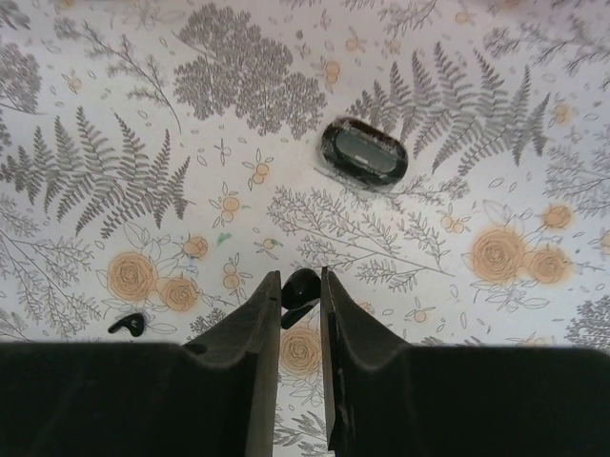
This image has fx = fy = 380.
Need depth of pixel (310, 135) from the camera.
Approximately 29.3 cm.
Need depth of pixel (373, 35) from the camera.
Approximately 29.1 cm.
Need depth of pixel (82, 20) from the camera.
Approximately 29.3 cm.
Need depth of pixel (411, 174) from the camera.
Approximately 29.3 cm.
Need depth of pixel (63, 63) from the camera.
Approximately 29.4 cm.
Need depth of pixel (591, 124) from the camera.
Approximately 29.1 cm.
